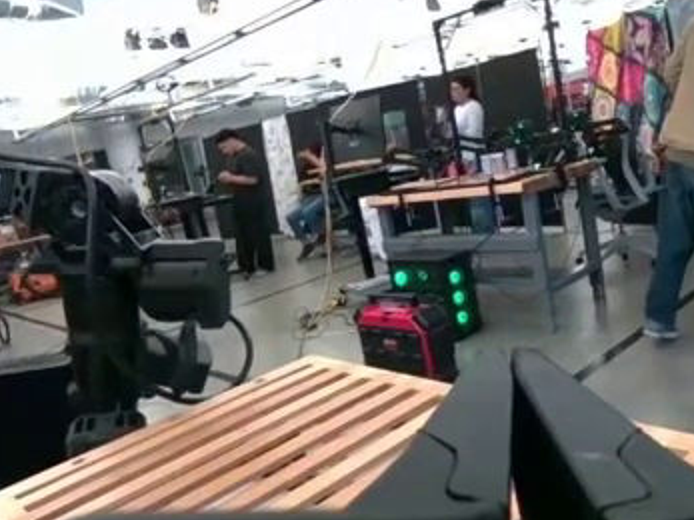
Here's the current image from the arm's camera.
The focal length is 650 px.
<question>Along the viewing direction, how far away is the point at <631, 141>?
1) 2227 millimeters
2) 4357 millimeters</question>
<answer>2</answer>
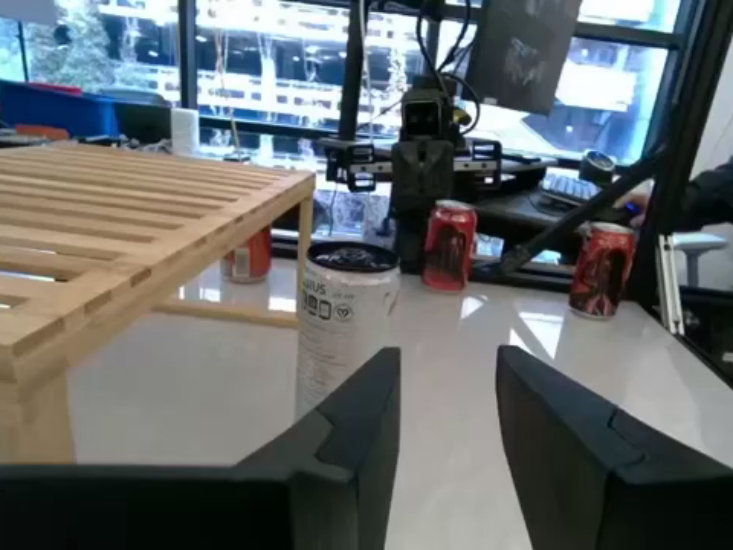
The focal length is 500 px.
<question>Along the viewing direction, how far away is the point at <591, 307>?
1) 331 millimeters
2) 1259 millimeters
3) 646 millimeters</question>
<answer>3</answer>
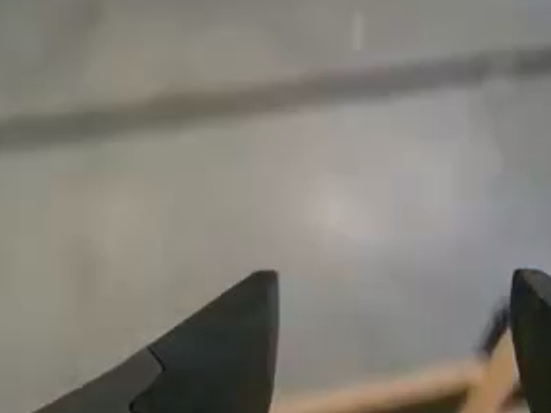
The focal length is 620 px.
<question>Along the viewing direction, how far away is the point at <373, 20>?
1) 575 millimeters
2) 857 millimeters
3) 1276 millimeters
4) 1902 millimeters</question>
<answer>4</answer>
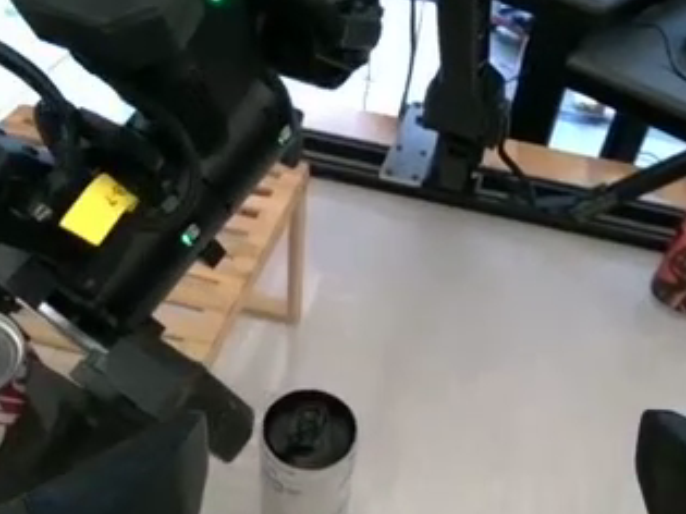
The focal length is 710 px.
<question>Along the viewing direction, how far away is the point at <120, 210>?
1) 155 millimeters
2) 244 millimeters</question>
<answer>2</answer>
